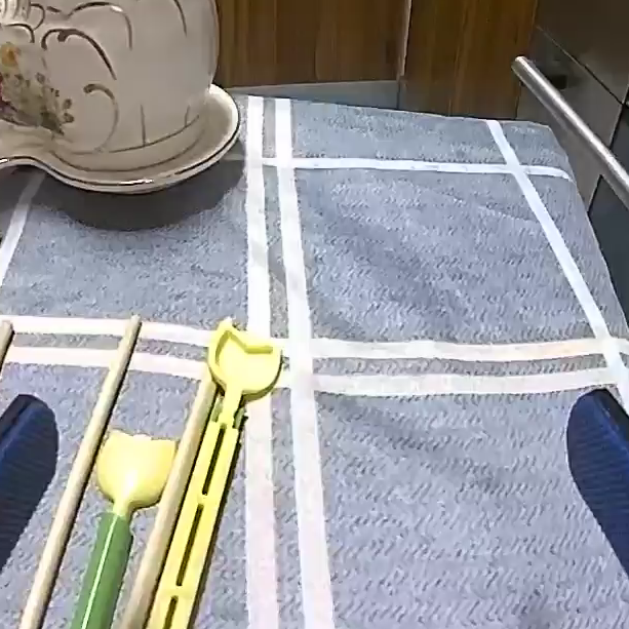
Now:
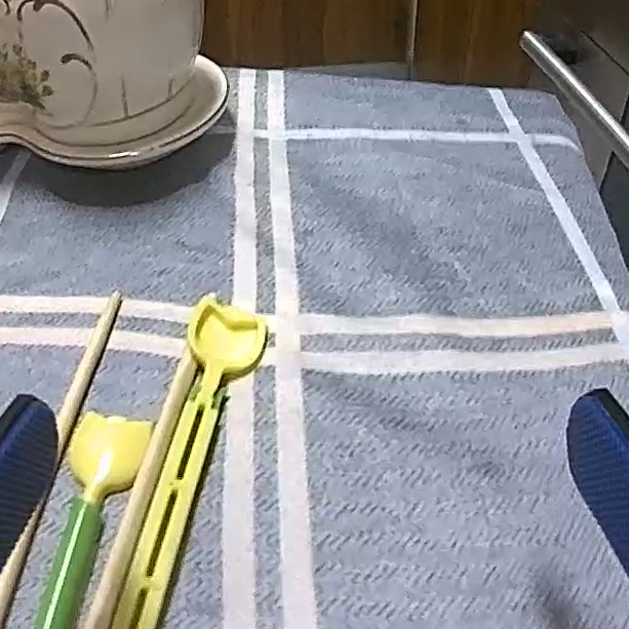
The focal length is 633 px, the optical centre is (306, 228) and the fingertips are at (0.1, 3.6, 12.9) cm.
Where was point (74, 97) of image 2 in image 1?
[94, 125]
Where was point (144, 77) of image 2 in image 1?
[162, 107]
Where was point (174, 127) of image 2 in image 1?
[189, 155]
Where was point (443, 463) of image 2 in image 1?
[448, 478]
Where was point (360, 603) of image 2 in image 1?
[374, 608]
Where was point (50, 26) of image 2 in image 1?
[74, 56]
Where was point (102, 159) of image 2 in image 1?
[119, 185]
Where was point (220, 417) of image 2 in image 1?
[240, 436]
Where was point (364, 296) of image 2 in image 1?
[372, 321]
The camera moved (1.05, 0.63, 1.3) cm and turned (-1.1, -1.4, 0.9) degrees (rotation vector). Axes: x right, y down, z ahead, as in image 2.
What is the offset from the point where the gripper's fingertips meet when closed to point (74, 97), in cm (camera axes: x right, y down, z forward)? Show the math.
In image 1: (94, 125)
Lens distortion: too large to triangulate
Estimated depth ≈ 23.3 cm
Right of the camera ≈ -9.1 cm
Down from the camera ≈ -5.1 cm
Offset = (right, down, depth) - fingertips = (-9.1, -5.1, 23.3) - (0.1, 3.6, 12.9) = (-9.2, -8.7, 10.4) cm
Between the fingers? no
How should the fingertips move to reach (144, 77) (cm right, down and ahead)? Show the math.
In image 1: (162, 107)
Lens distortion: too large to triangulate
Estimated depth ≈ 23.8 cm
Right of the camera ≈ -6.4 cm
Down from the camera ≈ -5.9 cm
Offset = (right, down, depth) - fingertips = (-6.4, -5.9, 23.8) - (0.1, 3.6, 12.9) = (-6.5, -9.5, 10.9) cm
Between the fingers? no
